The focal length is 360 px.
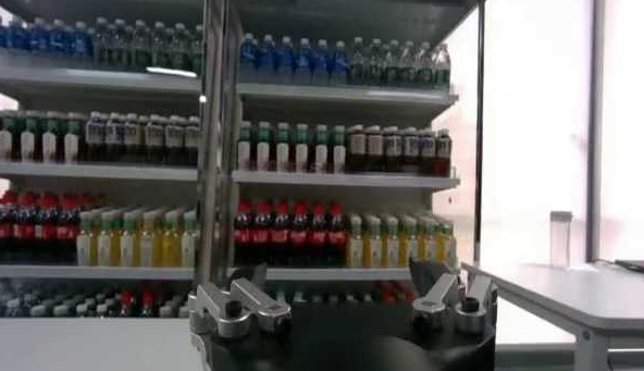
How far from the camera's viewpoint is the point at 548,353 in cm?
201.8

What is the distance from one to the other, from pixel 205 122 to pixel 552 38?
1990mm

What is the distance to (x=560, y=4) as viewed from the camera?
79.73 inches

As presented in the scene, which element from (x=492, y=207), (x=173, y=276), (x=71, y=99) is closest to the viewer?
(x=173, y=276)

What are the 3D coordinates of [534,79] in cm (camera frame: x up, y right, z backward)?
(59.8, 120.6, -200.9)

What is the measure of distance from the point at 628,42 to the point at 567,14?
0.376 meters

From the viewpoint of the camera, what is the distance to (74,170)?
1285 mm

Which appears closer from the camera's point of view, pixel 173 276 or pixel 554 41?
pixel 173 276

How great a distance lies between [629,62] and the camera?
78.68 inches

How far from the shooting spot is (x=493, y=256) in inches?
77.01

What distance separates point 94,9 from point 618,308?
6.715 ft

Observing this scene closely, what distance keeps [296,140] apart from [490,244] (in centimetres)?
127.7

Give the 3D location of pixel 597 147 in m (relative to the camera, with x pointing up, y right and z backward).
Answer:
(0.218, 1.581, -2.012)

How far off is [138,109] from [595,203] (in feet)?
8.035

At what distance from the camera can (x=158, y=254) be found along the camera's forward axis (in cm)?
131.5

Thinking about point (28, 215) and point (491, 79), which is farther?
point (491, 79)

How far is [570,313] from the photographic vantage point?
72.3 centimetres

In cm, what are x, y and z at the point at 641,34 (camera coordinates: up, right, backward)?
(85.1, 179.8, -198.4)

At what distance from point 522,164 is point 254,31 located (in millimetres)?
1588

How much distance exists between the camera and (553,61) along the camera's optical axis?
2.021m

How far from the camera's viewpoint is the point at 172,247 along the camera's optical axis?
1315 millimetres

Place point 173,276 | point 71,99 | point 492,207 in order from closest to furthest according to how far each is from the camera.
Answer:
point 173,276
point 71,99
point 492,207

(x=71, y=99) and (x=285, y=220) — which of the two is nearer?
(x=285, y=220)
